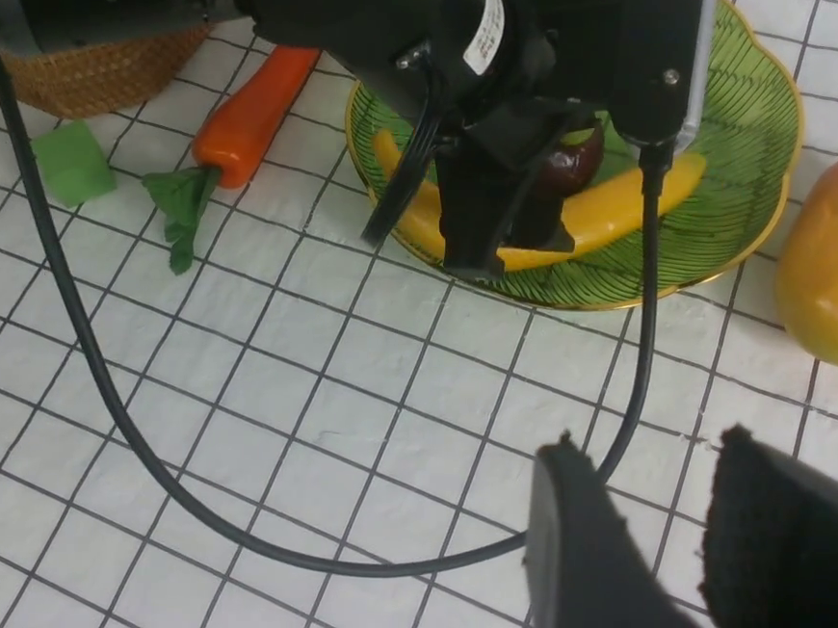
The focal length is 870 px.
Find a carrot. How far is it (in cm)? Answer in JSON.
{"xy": [232, 141], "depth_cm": 52.5}
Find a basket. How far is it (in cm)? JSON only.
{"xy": [91, 81], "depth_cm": 55.6}
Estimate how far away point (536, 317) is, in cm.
48.8
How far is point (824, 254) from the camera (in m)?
0.432
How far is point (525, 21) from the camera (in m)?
0.336
